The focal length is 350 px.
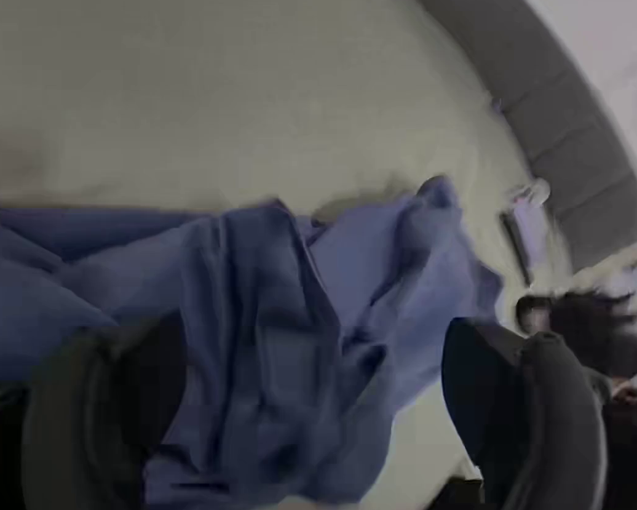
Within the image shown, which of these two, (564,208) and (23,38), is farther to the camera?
(564,208)

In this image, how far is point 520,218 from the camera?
64.9cm

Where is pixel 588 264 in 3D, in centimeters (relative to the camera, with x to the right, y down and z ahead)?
(68.8, 6.8, 73.1)

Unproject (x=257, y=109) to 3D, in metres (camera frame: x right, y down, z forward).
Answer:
(-0.045, -0.105, 0.236)

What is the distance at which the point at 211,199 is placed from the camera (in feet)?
0.620

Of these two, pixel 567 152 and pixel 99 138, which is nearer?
pixel 99 138

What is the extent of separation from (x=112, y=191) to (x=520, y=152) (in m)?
0.946

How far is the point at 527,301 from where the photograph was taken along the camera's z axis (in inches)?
10.11

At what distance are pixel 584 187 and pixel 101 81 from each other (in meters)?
0.985

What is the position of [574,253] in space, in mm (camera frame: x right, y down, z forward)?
(656, 33, 751)

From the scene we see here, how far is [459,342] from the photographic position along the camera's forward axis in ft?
0.323

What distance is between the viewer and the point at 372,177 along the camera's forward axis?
31.4 cm

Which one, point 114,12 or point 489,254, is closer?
point 114,12

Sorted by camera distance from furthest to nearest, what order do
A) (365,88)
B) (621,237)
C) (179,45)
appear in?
(621,237)
(365,88)
(179,45)

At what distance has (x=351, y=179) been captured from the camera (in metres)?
0.291

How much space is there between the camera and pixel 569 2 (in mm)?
1136

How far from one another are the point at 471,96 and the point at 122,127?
30.26 inches

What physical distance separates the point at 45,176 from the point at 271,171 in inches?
5.60

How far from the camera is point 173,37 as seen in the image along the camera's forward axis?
0.197 meters

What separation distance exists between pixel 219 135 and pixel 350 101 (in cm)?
18.2

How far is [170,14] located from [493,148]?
2.216ft

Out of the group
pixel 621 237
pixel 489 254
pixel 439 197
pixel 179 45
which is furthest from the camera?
pixel 621 237

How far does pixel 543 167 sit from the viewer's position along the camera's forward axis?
0.777 meters
